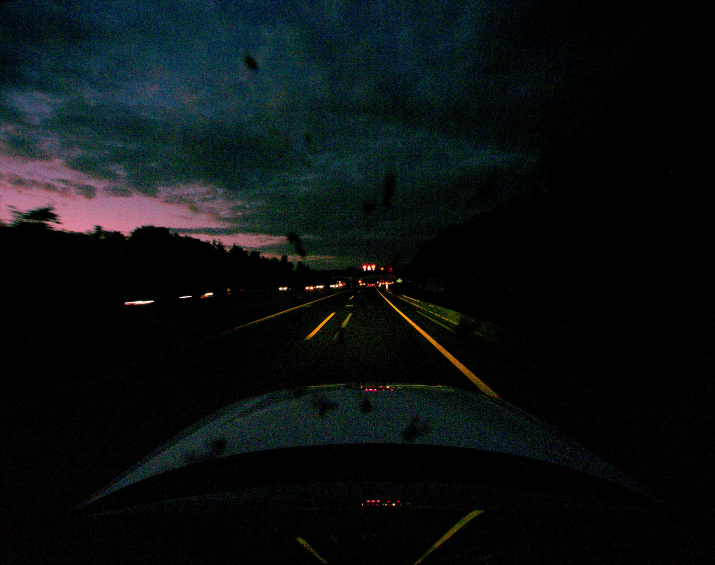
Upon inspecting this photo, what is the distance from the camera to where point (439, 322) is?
1000cm

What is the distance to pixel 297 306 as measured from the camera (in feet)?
60.2

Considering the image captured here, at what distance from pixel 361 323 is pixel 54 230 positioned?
4876cm

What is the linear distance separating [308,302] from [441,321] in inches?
542

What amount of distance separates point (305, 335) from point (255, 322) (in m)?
3.97

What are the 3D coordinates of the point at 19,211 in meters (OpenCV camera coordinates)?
(-44.70, -8.89, 34.82)

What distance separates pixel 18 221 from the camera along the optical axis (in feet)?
115

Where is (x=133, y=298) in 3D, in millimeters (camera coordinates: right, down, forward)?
(-31475, 2353, 36820)

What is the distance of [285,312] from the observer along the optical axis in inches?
575

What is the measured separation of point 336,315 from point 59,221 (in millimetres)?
48044

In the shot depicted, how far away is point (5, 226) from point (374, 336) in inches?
2178

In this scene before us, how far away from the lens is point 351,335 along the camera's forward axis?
7.73m

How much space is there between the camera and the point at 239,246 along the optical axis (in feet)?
254

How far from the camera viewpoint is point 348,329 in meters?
8.86

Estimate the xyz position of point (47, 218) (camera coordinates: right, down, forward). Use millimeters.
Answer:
(-41143, -8111, 34968)

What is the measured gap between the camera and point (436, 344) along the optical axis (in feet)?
21.0

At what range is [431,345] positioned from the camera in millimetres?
6483

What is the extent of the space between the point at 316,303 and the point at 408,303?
6.69 metres
